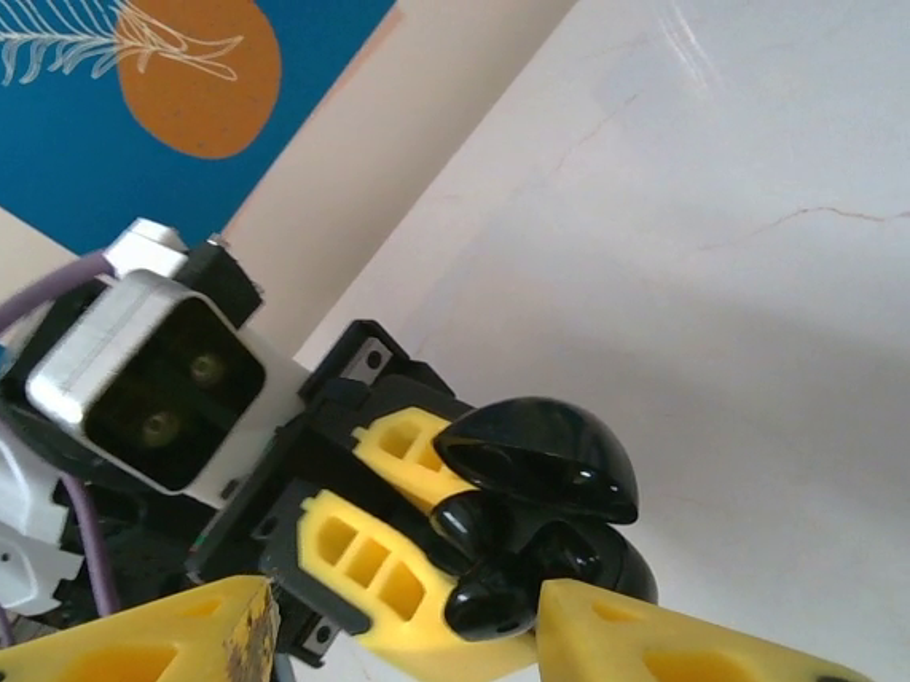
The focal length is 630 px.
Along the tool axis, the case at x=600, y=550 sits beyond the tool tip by 1.9 centimeters.
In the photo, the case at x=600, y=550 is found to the right of the gripper.
